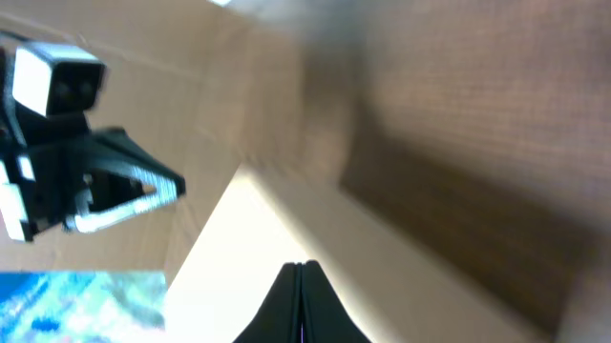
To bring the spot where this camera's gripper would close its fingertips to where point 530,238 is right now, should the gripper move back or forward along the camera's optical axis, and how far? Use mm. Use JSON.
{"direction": "forward", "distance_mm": 66}

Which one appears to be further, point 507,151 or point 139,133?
point 139,133

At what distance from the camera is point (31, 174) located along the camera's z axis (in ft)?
0.65

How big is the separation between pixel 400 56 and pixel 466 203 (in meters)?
0.13

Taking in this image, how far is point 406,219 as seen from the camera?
0.23 meters

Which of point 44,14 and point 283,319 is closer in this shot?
point 283,319

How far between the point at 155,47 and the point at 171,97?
13.3 centimetres

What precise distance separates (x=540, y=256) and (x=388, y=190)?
109mm

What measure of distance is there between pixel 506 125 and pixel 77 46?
2.982 ft

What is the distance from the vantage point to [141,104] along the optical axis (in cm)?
81.4

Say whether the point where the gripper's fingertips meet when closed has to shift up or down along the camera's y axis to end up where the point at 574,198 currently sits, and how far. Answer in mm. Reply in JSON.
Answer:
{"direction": "up", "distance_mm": 21}

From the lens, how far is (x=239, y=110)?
570 mm

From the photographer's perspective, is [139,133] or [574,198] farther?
[139,133]

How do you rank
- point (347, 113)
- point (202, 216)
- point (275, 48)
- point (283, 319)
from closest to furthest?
point (283, 319) < point (347, 113) < point (275, 48) < point (202, 216)

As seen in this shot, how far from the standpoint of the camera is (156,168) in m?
0.23

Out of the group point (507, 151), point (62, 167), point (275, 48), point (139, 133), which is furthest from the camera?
point (139, 133)

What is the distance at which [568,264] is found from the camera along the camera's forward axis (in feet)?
0.48

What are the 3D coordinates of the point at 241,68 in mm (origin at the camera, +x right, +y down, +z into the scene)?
(-119, -197, 596)

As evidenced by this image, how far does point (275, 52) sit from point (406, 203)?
0.34 metres

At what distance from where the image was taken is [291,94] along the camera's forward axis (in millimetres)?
406

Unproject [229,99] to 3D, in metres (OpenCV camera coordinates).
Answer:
(-0.147, -0.143, 0.625)

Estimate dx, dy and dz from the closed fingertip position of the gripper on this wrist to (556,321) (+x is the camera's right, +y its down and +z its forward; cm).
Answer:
(12.2, 3.8, 5.3)

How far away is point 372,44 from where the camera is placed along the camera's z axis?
0.940 feet

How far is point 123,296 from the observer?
34.98 inches

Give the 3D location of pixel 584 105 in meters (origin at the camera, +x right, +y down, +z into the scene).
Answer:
(0.138, -0.032, 0.150)

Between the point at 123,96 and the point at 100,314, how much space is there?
61.4 centimetres

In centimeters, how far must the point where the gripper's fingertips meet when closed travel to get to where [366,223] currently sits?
17.3
